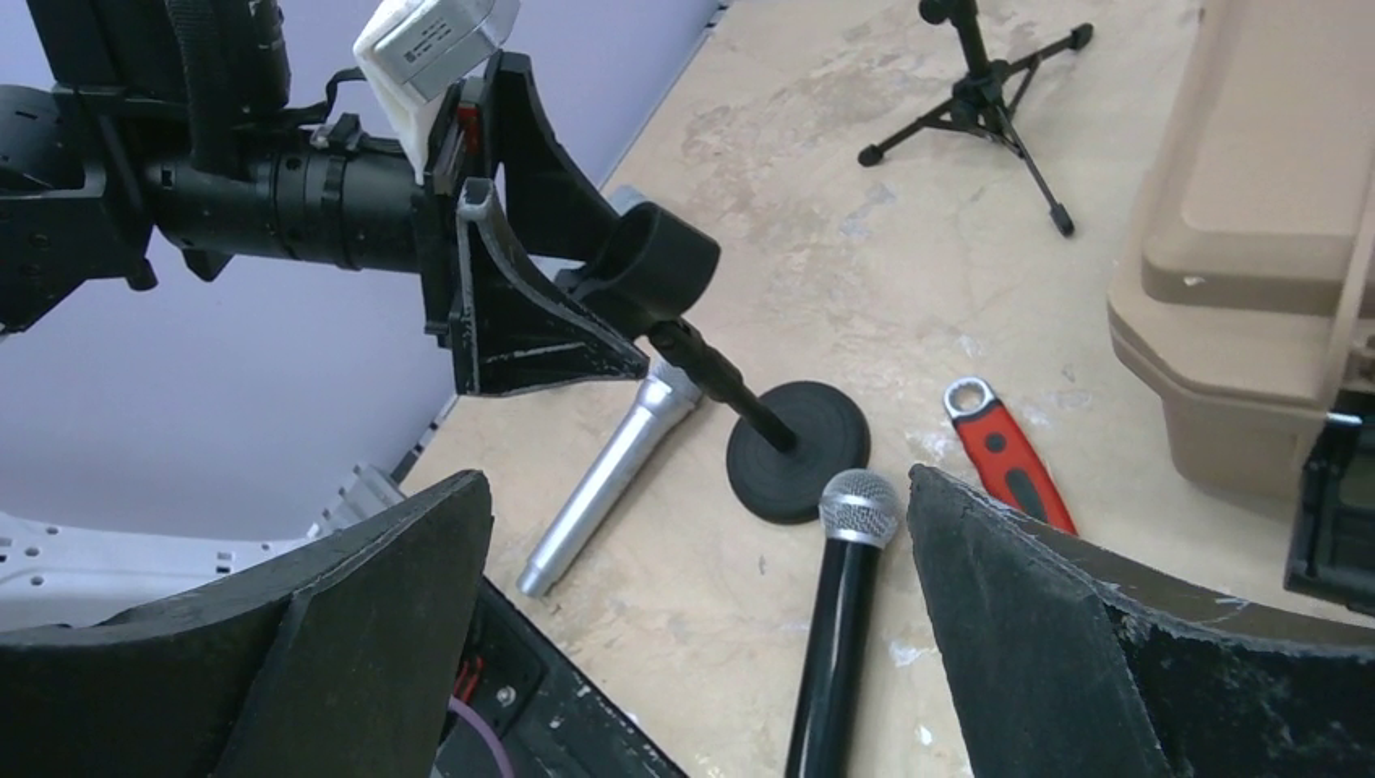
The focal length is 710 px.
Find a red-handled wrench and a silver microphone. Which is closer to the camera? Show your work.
Red-handled wrench: pixel (1019, 485), depth: about 41.5 cm
Silver microphone: pixel (670, 396), depth: about 56.6 cm
Compare the depths: 41.5 < 56.6
Closer to the camera: red-handled wrench
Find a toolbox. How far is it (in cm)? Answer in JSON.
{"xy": [1239, 307], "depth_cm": 23.1}
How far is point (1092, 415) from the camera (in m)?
0.427
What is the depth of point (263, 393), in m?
0.700
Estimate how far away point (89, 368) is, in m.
0.599
